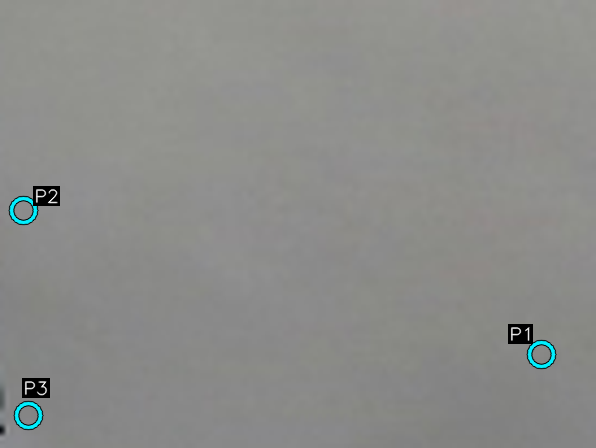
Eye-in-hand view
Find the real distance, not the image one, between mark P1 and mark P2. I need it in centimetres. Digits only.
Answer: 10.6
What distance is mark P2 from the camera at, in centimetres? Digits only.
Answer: 19.6
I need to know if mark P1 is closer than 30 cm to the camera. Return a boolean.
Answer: true
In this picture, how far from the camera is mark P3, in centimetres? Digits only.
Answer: 17.4
